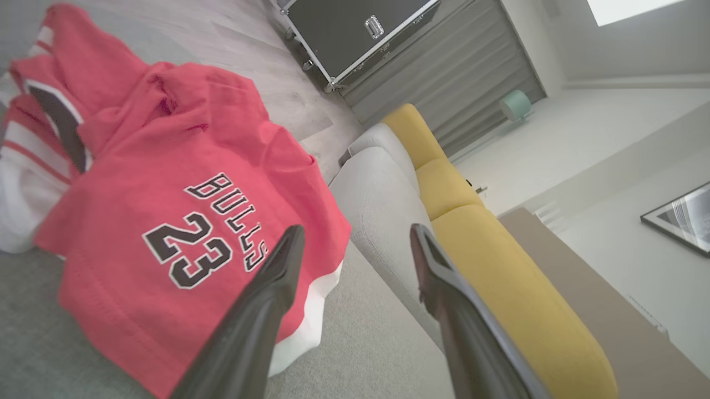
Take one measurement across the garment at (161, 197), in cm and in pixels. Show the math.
Actual size ~ 16.7 cm
Edge pixels: (60, 297), (261, 100)
Size in the image = sqrt((261 - 60)**2 + (297 - 100)**2) = 281 px
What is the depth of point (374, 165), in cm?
116.8
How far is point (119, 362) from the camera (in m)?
0.120
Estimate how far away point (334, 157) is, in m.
1.828
